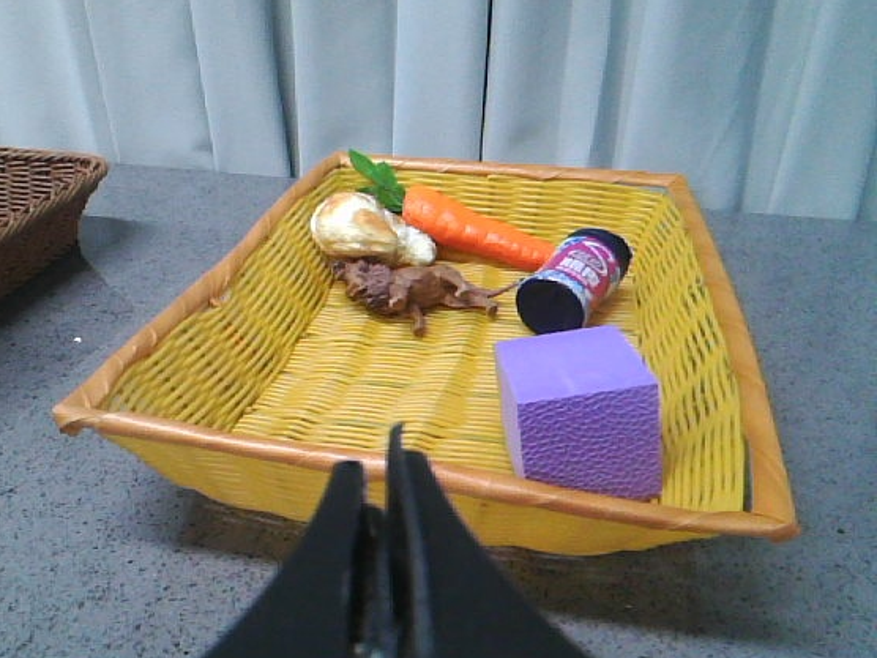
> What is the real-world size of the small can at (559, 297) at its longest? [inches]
About 3.4in
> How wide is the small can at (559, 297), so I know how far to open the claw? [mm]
About 43mm
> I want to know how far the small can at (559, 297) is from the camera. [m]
About 0.485m
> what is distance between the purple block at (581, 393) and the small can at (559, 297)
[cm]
About 16.5cm
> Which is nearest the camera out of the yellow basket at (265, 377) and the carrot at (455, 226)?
The yellow basket
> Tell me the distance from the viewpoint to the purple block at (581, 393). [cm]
About 32.8cm
